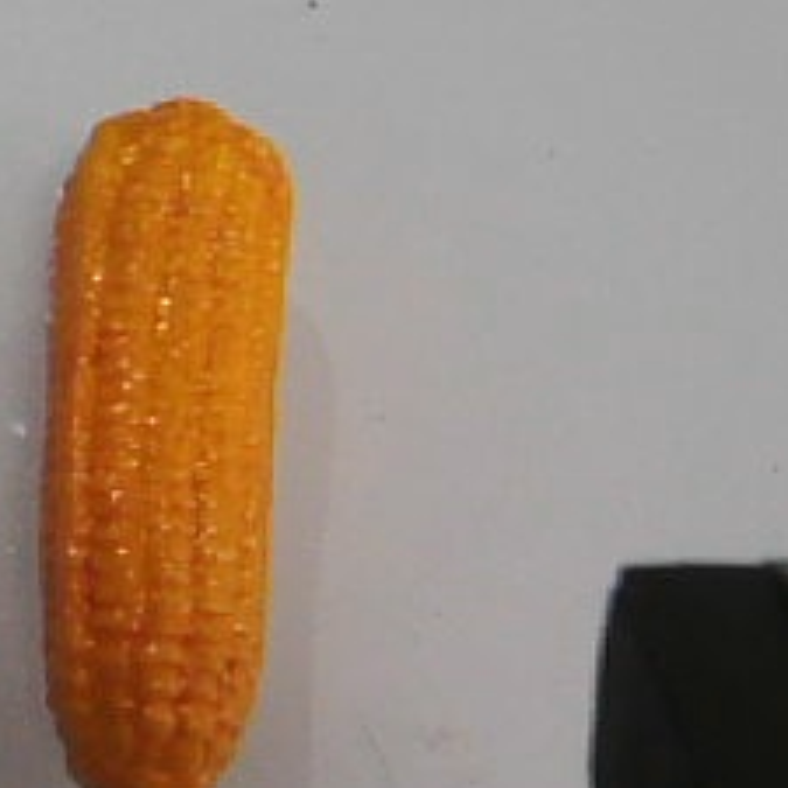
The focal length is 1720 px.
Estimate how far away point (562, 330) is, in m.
0.36
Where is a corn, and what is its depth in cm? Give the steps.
Location: (173, 232)
Edge pixels: (48, 466), (272, 480)
Apparent span = √((272 − 48)² + (480 − 466)²) = 224 px
Actual span ≈ 4.0 cm
Distance = focal length × actual span ÷ apparent span = 1720 × 4.0 ÷ 224 = 30.7 cm
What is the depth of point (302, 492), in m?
0.34
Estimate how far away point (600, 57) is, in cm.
39.4
